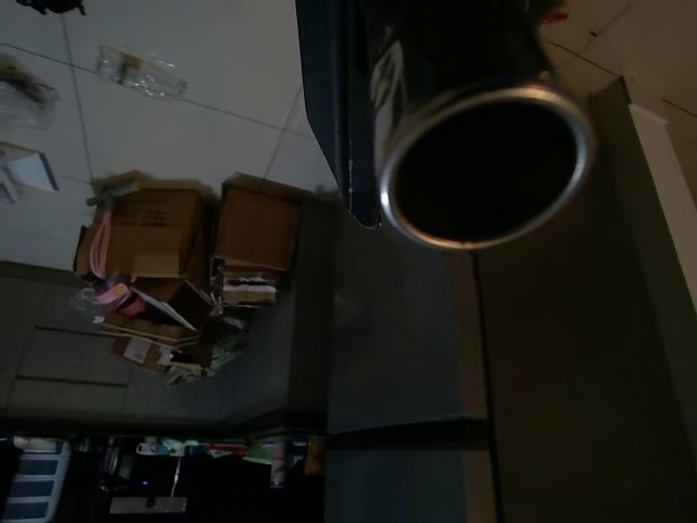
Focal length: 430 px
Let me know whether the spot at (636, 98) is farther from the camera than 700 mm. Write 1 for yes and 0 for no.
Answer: 1
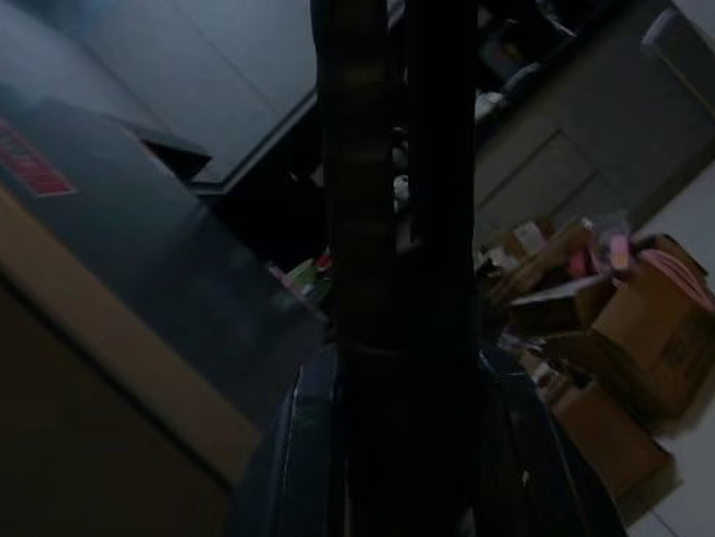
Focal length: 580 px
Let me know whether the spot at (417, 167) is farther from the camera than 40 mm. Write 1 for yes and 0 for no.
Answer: 1
